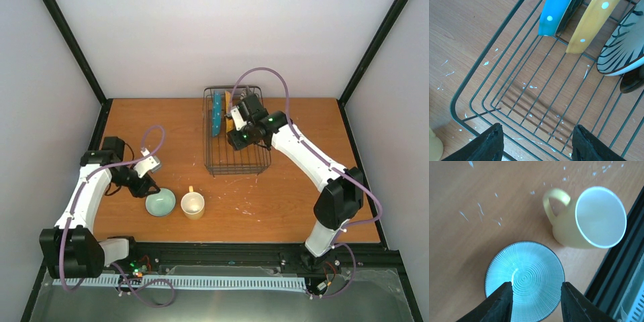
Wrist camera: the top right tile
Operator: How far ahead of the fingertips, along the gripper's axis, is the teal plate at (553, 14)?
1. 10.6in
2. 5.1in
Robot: 2.
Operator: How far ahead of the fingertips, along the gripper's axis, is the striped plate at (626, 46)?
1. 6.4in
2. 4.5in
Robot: 1.
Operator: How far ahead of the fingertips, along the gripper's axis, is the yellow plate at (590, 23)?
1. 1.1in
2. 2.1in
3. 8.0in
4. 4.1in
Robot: 4.
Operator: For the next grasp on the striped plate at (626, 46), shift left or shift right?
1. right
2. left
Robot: 1.
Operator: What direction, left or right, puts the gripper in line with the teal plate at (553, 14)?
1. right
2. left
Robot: 1.
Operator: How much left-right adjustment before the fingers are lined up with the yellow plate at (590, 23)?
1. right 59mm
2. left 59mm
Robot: 1.
